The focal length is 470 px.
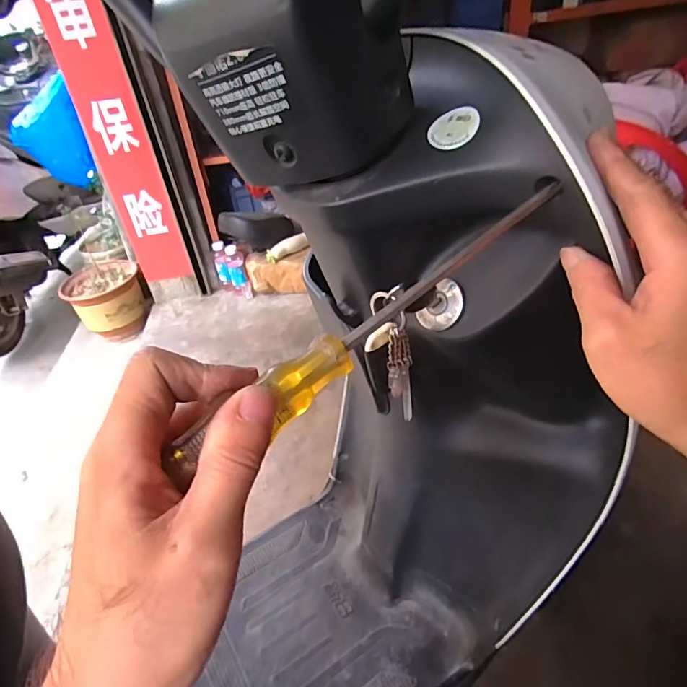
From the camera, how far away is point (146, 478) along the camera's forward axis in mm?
170

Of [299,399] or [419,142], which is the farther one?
[419,142]

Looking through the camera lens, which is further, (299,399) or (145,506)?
(299,399)

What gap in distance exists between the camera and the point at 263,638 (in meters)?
0.59

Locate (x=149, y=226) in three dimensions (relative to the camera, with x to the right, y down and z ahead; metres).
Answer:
(-0.742, -0.449, 1.810)

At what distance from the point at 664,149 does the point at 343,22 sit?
4.961ft

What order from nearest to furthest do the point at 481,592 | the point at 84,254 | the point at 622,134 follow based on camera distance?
the point at 481,592 < the point at 622,134 < the point at 84,254

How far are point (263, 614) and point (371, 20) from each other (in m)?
0.65

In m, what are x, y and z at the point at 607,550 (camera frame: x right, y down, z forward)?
(0.497, 0.390, 0.892)

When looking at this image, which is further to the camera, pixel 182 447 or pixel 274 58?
pixel 274 58

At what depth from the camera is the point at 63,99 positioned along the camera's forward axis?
185.6 centimetres

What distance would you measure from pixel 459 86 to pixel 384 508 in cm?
47.2

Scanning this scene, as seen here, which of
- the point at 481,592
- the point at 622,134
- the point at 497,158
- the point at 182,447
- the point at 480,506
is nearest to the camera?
the point at 182,447

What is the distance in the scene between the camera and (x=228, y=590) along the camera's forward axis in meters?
0.16

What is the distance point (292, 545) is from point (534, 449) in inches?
16.55

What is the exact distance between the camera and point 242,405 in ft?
0.59

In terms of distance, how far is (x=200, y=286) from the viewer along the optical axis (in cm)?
196.2

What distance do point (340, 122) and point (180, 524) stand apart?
0.679 ft

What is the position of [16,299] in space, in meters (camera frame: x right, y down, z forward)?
(-1.444, -0.193, 2.092)

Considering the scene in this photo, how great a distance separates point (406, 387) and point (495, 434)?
16.4 centimetres

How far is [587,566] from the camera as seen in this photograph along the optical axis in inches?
35.66

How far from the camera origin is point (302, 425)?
1.30 m

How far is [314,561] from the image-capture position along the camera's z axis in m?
0.68
